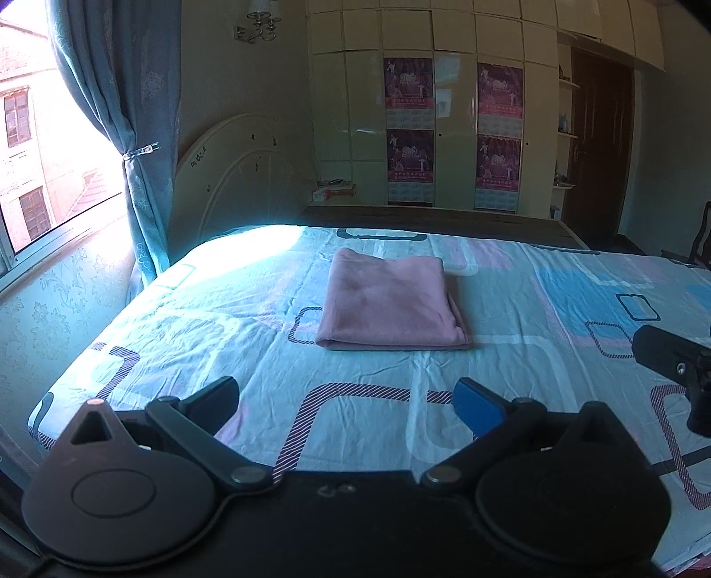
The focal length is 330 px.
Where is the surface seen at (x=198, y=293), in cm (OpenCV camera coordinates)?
(-32.7, -2.0, 67.3)

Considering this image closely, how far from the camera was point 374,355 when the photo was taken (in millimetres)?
524

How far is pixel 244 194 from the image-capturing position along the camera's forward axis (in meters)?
1.497

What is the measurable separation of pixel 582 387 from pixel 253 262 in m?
0.754

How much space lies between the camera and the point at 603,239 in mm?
2771

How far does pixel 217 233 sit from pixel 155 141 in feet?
1.855

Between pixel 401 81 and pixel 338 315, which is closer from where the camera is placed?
pixel 338 315

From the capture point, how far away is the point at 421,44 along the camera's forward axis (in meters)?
1.945

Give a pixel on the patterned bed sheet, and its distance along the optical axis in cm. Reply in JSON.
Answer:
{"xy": [555, 311], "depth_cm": 58.5}

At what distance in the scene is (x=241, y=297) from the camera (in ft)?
2.184

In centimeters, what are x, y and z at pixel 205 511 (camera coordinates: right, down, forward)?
(-2.5, 3.7, 4.7)

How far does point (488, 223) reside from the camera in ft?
6.521

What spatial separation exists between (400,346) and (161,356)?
1.340ft

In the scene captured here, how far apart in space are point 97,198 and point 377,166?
2.243 meters

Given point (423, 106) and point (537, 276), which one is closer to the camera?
point (537, 276)

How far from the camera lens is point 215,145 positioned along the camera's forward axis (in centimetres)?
120.7

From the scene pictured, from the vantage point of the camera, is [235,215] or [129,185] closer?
[129,185]

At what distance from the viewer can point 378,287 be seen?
61.0cm
